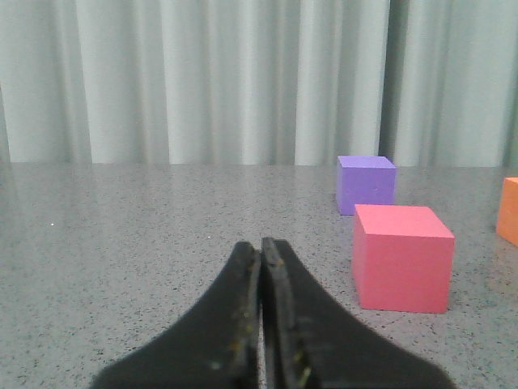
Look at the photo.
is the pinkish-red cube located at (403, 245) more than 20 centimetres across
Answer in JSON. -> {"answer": false}
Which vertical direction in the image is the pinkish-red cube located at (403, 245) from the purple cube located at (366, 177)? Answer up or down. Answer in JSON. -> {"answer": "down"}
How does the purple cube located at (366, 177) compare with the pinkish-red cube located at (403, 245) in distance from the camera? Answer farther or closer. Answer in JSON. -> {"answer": "farther"}
